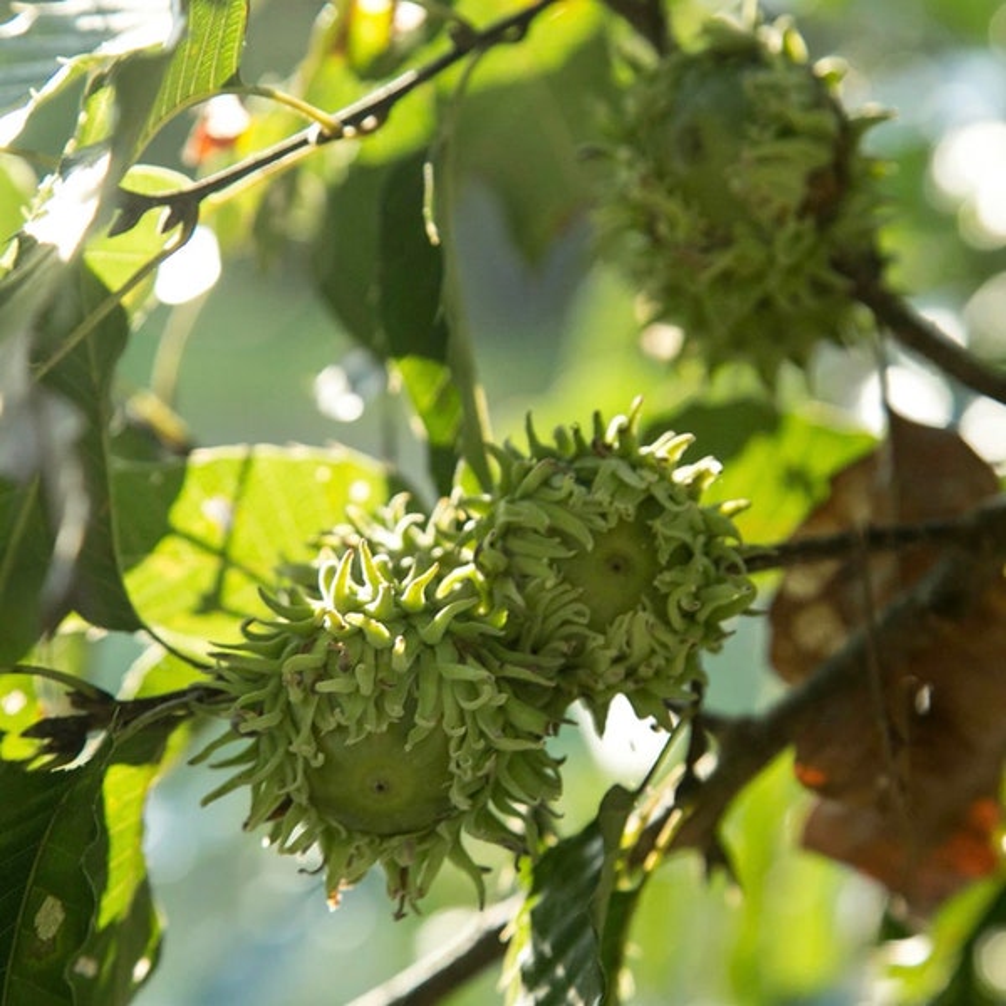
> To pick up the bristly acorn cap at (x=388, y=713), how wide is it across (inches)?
1.1 inches
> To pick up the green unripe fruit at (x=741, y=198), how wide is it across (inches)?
1.0 inches
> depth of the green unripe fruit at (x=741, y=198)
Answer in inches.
9.1 inches from the camera.
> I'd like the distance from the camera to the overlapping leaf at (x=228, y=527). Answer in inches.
Its depth is about 9.2 inches.
